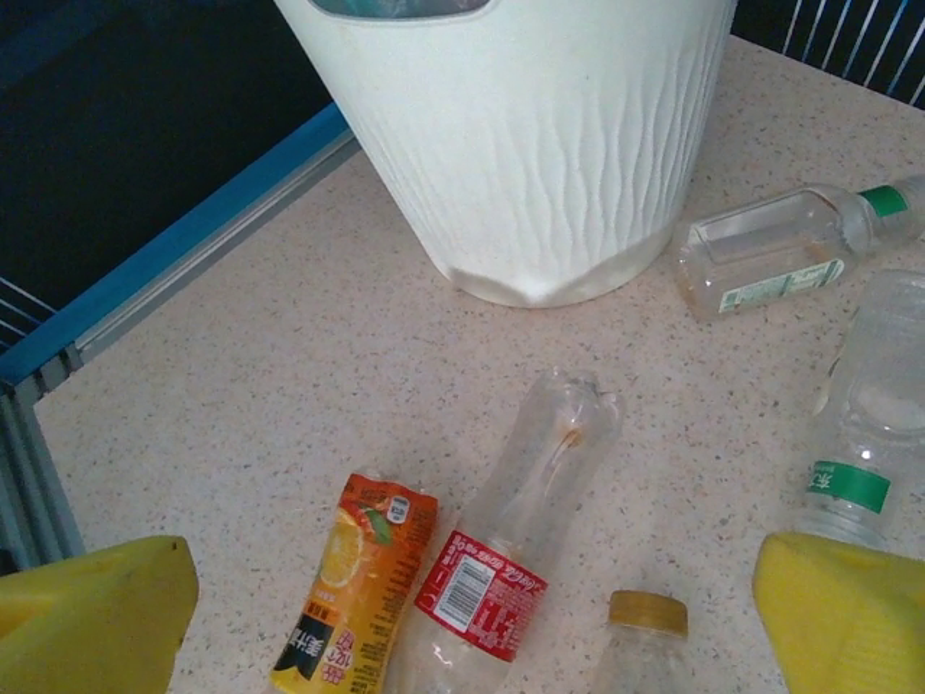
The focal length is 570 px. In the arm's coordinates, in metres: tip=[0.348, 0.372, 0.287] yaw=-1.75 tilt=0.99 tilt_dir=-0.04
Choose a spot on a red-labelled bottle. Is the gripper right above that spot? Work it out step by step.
Red-labelled bottle: pixel (506, 506)
Spot straight below the gripper: (572, 640)
Error right in the image ≈ -0.033 m
Error up in the image ≈ 0.075 m
Image right, in the arm's axes = (cos(yaw), sin(yaw)) = (cos(-1.75), sin(-1.75)) = (-0.178, -0.984)
Image up, in the arm's axes = (-sin(yaw), cos(yaw)) = (0.984, -0.178)
Move = error right * image right + error up * image up = -0.033 * (-0.178, -0.984) + 0.075 * (0.984, -0.178) = (0.080, 0.019) m
Goal = tip + move = (0.348, 0.372) + (0.080, 0.019) = (0.428, 0.391) m
Distance to move = sqrt(0.080^2 + 0.019^2) = 0.082 m
Lined up (within 0.02 m)? 0.082 >= 0.02, so no
